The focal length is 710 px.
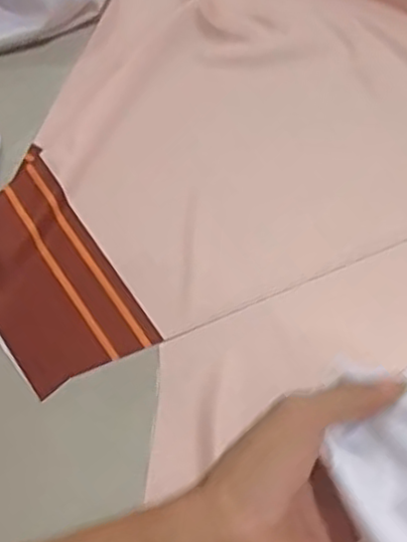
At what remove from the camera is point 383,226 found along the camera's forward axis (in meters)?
0.543

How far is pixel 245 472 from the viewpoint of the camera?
0.286 metres

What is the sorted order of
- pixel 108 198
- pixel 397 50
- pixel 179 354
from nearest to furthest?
1. pixel 179 354
2. pixel 108 198
3. pixel 397 50

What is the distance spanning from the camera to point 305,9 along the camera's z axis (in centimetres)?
62.6

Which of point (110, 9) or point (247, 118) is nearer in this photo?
point (247, 118)

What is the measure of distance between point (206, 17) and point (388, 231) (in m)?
0.238

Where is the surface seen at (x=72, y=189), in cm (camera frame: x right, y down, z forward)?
(-10.0, -6.2, 56.0)

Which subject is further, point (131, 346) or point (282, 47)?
point (282, 47)

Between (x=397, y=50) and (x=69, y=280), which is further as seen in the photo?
(x=397, y=50)

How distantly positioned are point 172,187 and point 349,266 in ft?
0.488

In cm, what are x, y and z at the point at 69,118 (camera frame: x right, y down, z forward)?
(-10.6, -12.0, 58.4)

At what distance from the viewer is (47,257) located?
535mm

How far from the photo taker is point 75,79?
1.993 ft

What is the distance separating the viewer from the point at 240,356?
0.505 m

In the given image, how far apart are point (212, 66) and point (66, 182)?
0.507ft

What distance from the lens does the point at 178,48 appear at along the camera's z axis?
23.73 inches

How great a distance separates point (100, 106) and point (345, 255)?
22.8 cm

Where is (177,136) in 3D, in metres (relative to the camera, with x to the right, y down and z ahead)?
(-0.020, -0.105, 0.572)

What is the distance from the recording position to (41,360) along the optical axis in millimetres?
509

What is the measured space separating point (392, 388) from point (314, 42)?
380 mm

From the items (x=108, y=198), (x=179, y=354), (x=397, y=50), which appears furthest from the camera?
(x=397, y=50)

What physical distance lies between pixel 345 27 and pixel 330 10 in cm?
2.0

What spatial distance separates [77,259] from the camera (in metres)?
0.539
